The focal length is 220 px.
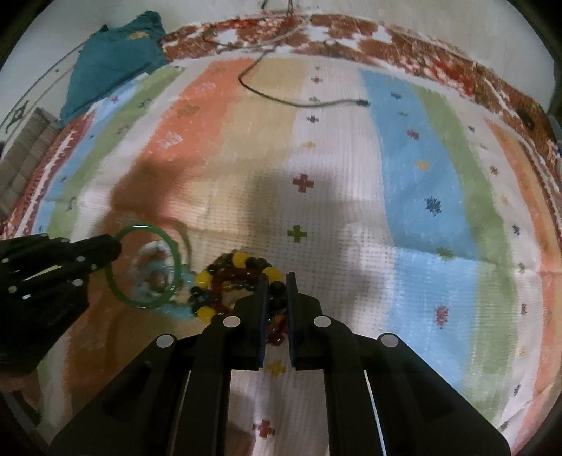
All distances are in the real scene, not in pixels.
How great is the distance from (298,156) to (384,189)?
9.7cm

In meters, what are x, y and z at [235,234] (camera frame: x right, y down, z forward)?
(-0.040, 0.005, 0.188)

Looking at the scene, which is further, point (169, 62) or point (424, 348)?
point (169, 62)

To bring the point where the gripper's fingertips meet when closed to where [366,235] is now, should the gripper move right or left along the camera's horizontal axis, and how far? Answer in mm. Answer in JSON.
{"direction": "right", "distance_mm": 70}

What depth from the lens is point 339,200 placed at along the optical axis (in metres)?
0.196

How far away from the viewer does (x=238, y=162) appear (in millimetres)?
223

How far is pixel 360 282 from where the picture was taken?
159mm

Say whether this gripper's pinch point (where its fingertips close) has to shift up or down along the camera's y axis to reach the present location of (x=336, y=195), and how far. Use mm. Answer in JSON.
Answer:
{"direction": "up", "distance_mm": 68}

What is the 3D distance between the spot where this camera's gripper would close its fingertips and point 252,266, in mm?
39

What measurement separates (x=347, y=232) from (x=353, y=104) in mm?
215

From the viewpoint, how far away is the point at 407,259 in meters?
0.159

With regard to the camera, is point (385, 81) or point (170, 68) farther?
point (170, 68)

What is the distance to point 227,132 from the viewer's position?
247 mm

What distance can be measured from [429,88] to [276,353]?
1.823ft

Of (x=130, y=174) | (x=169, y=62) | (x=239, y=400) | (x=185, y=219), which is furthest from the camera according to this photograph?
(x=169, y=62)

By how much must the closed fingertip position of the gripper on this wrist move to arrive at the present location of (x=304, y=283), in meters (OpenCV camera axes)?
(0.017, 0.006, 0.037)

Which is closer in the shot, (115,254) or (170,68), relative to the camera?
(115,254)

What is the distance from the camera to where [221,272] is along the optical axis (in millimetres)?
167

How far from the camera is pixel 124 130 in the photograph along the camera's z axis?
0.276 meters

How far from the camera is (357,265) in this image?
0.537 feet

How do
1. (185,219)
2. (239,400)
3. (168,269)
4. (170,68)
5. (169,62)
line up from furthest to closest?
(169,62) → (170,68) → (185,219) → (168,269) → (239,400)

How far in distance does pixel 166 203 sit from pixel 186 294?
0.328 feet

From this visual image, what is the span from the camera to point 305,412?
0.120 metres

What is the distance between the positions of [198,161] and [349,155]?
0.558 ft

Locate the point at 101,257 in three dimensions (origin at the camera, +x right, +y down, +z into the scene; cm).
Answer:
(-13.4, 2.1, 12.0)

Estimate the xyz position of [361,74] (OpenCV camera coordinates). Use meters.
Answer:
(0.157, -0.301, 0.317)

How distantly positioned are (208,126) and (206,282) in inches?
8.13
